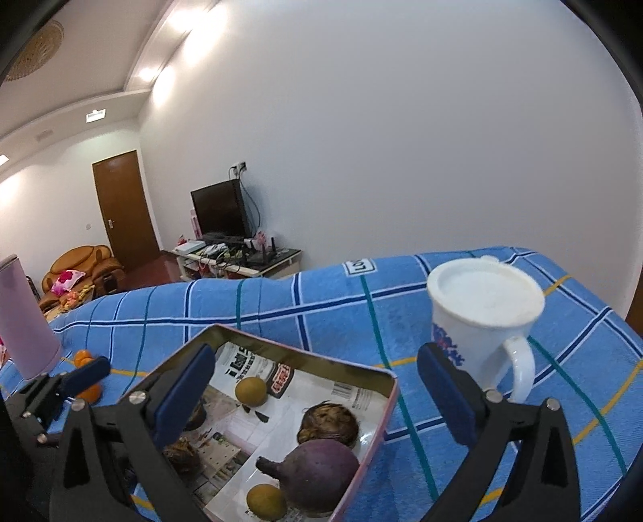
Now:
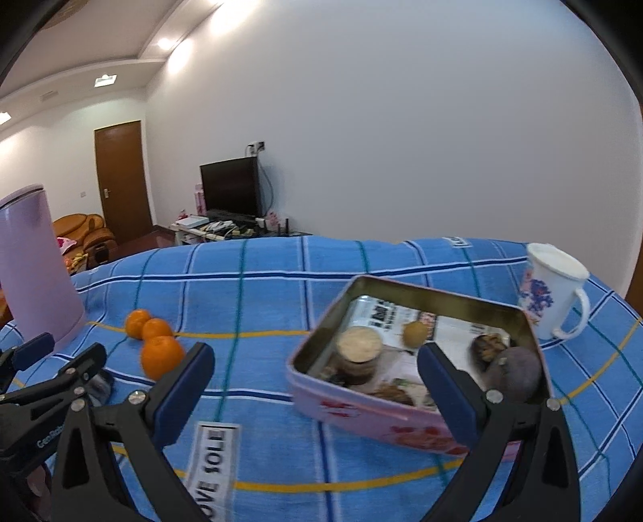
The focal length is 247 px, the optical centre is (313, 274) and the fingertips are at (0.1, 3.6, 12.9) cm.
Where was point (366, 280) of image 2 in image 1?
[221, 329]
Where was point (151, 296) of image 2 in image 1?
[95, 338]
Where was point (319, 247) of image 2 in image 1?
[202, 292]
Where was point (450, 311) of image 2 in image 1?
[307, 367]
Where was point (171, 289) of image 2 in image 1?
[105, 332]
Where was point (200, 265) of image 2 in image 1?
[123, 312]
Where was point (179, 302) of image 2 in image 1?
[109, 343]
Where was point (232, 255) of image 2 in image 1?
[142, 303]
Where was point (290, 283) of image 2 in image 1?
[176, 329]
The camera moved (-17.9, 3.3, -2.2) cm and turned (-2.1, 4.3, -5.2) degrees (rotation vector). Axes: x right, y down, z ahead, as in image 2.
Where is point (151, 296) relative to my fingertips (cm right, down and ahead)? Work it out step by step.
In image 1: (95, 338)
Lens distortion: too large to triangulate
Depth by eye ≈ 27.7 cm
Right of the camera ≈ -21.6 cm
Down from the camera ≈ 2.8 cm
Offset = (right, down, depth) - fingertips = (-21.6, 2.8, 27.7) - (0.1, 3.6, 12.9) = (-21.7, -0.8, 14.8) cm
Is that point where the fingertips would close? no
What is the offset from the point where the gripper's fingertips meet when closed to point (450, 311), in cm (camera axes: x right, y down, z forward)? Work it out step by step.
In image 1: (307, 367)
Lens distortion: too large to triangulate
Depth by eye ≈ 23.4 cm
Right of the camera ≈ 14.7 cm
Down from the camera ≈ 4.0 cm
Offset = (right, down, depth) - fingertips = (14.7, 4.0, 23.4) - (0.1, 3.6, 12.9) = (14.6, 0.4, 10.5) cm
Is that point where the fingertips would close? no
